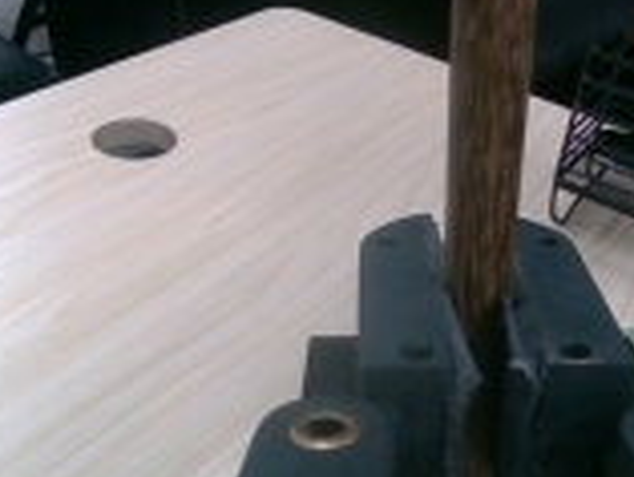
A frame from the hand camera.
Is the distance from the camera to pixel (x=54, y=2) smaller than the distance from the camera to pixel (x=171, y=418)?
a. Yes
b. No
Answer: b
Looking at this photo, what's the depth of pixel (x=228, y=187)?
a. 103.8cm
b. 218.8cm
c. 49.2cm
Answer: c
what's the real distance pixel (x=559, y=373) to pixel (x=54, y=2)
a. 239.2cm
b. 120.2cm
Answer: b
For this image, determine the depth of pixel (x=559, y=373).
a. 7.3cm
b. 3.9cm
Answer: a
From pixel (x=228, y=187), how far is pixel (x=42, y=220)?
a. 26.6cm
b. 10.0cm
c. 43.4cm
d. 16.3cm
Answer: b
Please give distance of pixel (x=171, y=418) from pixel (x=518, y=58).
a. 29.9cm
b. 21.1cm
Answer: a
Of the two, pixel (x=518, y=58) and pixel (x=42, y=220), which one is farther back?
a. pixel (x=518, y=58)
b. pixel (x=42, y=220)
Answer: b
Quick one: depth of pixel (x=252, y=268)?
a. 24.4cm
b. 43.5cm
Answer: b
